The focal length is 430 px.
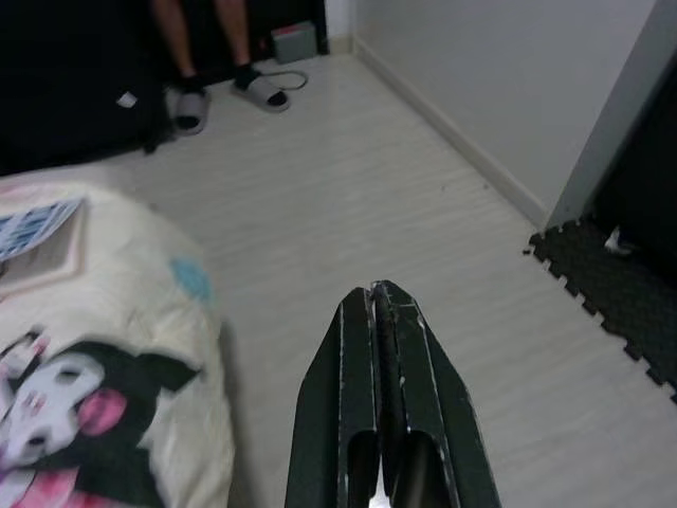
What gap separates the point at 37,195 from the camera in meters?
0.522

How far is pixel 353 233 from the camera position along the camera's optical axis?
108.3cm

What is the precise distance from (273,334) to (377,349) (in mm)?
855

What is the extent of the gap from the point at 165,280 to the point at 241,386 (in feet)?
1.304

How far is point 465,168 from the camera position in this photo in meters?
1.229

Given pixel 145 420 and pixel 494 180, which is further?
pixel 494 180

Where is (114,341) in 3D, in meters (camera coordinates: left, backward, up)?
(0.206, -0.395, -0.080)

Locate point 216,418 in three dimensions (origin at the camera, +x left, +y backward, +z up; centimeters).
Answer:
(12.7, -44.0, -16.8)

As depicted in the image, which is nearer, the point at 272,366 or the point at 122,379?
the point at 122,379

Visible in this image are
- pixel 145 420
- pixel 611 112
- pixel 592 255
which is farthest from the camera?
pixel 592 255

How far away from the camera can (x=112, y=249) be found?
19.17 inches

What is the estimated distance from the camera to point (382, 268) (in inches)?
39.61

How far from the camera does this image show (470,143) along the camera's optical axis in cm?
120.5

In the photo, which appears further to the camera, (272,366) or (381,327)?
(272,366)

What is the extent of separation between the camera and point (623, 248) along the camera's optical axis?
989 mm

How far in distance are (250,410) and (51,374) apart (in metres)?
0.519

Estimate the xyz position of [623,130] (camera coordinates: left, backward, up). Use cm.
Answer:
(-56.9, -87.4, 24.7)

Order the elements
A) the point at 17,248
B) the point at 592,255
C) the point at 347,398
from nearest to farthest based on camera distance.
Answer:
the point at 347,398
the point at 17,248
the point at 592,255

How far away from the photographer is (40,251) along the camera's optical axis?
456 mm

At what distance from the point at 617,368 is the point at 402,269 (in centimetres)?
46.5

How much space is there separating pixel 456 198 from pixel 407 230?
178 mm

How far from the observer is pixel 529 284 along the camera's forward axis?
0.962 m

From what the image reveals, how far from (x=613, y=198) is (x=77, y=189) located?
3.427 feet
